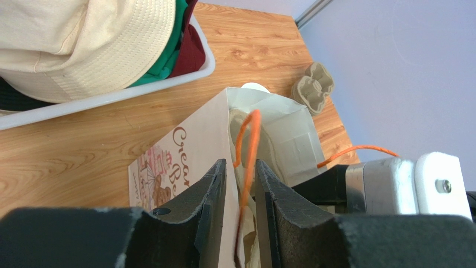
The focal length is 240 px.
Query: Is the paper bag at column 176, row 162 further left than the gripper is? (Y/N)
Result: Y
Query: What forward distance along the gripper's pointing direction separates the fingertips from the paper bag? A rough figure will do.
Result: 0.06 m
